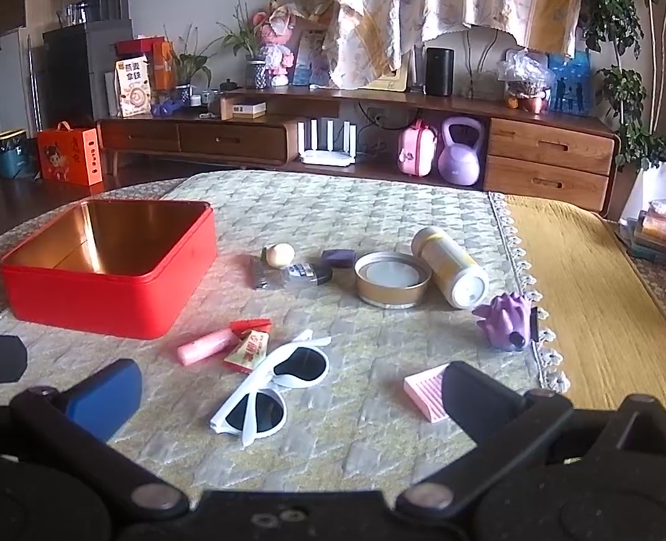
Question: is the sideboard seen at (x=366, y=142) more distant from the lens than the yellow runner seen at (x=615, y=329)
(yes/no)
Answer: yes

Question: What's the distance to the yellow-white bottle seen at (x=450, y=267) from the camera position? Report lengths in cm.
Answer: about 43.5 centimeters

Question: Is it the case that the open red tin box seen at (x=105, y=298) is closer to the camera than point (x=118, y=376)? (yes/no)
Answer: no

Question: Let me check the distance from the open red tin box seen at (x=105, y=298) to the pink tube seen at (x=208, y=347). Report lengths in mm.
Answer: about 102 millimeters

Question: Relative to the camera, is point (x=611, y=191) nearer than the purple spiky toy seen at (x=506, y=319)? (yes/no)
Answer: no

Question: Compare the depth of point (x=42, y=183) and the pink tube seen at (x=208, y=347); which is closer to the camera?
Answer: the pink tube seen at (x=208, y=347)

